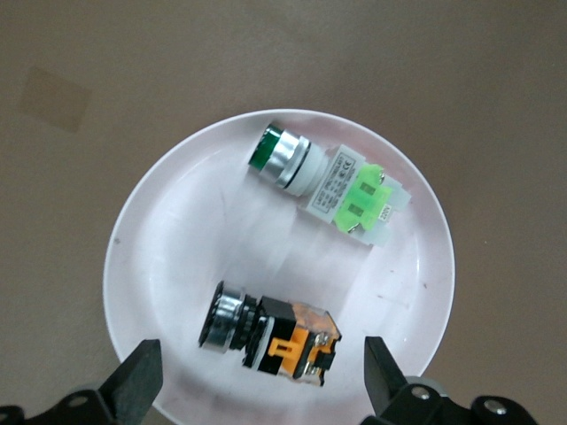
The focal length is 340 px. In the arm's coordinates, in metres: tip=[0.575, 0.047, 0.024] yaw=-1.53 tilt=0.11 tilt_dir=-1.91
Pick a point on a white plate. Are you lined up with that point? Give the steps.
White plate: at (199, 223)
Where the gripper would land: (264, 345)
Offset right in the image ~ -0.033 m
Offset up in the image ~ 0.055 m
Image right, in the arm's axes = (cos(yaw), sin(yaw)) = (cos(-1.53), sin(-1.53)) = (0.041, -0.999)
Image up, in the arm's axes = (-sin(yaw), cos(yaw)) = (0.999, 0.041)
Move = offset right * image right + offset up * image up = -0.033 * (0.041, -0.999) + 0.055 * (0.999, 0.041) = (0.054, 0.035) m
Target = tip + move = (0.575, 0.047) + (0.054, 0.035) = (0.629, 0.082) m
Distance to move = sqrt(0.054**2 + 0.035**2) = 0.064 m
Lined up (within 0.02 m)? 0.064 >= 0.02, so no
